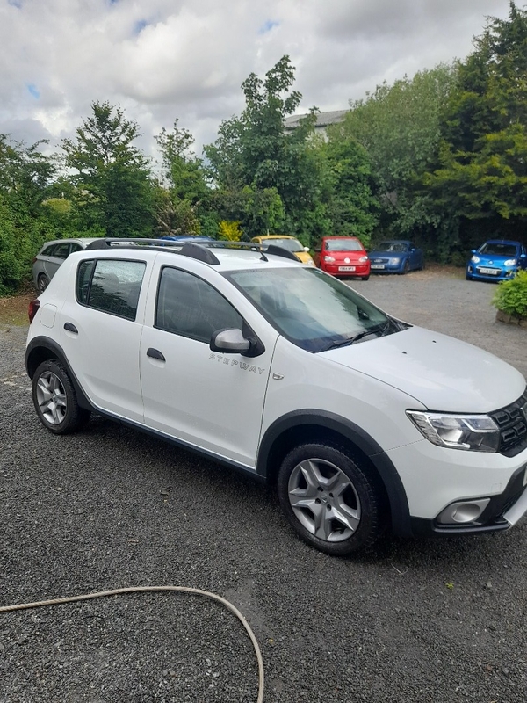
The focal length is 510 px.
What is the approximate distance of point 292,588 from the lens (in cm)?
269

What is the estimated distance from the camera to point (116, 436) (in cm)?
454

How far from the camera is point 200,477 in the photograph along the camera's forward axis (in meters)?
3.84

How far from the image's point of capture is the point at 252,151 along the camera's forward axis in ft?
65.4

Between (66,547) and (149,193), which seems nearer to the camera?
(66,547)

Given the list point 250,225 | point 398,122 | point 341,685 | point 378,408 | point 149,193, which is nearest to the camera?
point 341,685

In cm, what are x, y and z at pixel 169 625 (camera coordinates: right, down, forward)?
(-45, 131, 242)

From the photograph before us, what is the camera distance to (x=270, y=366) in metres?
3.02

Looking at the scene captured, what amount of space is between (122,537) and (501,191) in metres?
22.1

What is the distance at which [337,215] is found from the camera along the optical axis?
2380 cm

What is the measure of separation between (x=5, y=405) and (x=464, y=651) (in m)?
4.79

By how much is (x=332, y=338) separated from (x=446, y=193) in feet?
72.8

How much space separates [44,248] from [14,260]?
3.80ft

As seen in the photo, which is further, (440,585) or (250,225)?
(250,225)

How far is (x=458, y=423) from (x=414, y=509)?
505 millimetres

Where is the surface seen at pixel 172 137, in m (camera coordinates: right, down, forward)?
(-3.60, -8.48, 20.06)

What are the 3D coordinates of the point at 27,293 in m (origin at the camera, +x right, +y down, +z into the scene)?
(-6.00, -1.49, 12.88)

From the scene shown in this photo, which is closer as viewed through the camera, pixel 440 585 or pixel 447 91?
pixel 440 585

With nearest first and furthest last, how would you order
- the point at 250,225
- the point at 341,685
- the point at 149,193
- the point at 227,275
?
the point at 341,685, the point at 227,275, the point at 149,193, the point at 250,225

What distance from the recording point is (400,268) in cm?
1978

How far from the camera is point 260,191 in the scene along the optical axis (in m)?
19.6

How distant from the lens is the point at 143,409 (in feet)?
12.2

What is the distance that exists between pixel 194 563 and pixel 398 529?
1.15 meters
